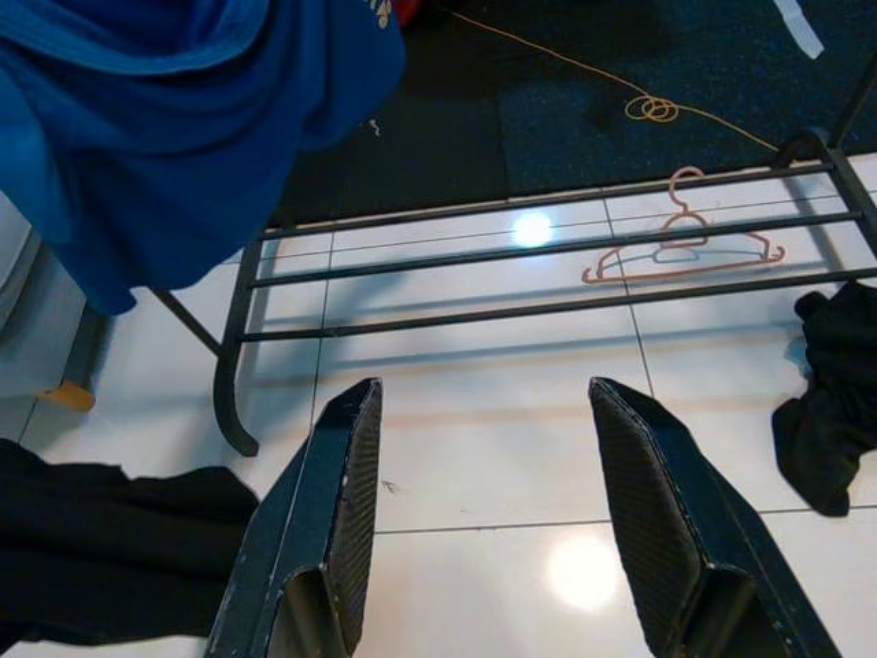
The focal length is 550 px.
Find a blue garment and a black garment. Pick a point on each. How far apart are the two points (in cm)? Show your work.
Blue garment: at (156, 117), depth ≈ 39.8 cm
Black garment: at (824, 431), depth ≈ 77.1 cm
Offset across the image ≈ 80.7 cm
Depth offset = 77.1 − 39.8 = 37.3 cm
Straight-line distance = √(offset across the image² + depth offset²) = √(80.7² + 37.3²) = 88.9 cm
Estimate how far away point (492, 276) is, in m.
1.028
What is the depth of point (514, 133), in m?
1.209
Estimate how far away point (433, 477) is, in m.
0.854
